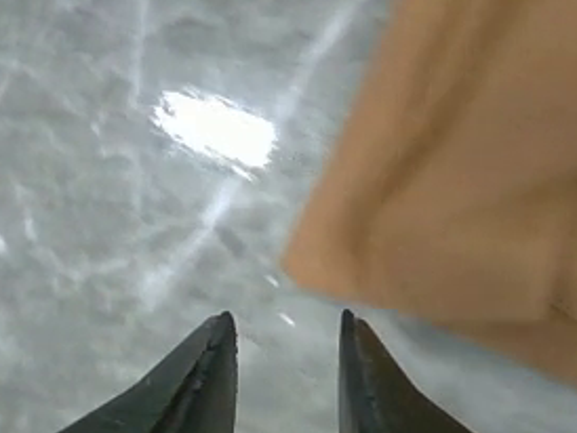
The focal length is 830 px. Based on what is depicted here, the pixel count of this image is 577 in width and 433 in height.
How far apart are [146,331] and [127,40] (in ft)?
0.251

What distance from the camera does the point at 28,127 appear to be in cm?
22.0

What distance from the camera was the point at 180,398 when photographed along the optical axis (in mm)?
104

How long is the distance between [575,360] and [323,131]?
0.079m

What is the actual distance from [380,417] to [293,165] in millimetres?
110

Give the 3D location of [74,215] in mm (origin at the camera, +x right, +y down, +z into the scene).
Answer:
(-57, 0, 222)

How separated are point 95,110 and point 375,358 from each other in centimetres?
12.1

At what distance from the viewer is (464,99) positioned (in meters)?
0.182

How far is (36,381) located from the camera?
240mm

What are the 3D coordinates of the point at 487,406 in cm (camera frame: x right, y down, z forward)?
(4.8, 4.6, 19.8)

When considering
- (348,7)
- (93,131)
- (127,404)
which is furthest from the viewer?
(93,131)

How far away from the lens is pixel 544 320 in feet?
0.619

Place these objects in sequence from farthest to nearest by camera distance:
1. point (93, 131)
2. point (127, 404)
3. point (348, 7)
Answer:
point (93, 131)
point (348, 7)
point (127, 404)

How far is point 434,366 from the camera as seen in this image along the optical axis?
20.0 centimetres

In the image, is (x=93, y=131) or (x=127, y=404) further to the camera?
(x=93, y=131)

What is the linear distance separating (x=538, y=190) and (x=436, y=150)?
2.4 cm

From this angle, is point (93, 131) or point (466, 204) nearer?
point (466, 204)

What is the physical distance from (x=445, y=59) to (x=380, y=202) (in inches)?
1.42

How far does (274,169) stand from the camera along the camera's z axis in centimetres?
20.1

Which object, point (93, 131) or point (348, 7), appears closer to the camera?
point (348, 7)

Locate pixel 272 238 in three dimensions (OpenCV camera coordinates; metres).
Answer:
(-0.004, 0.006, 0.206)

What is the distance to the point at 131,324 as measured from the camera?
225 mm

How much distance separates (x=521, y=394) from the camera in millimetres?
195
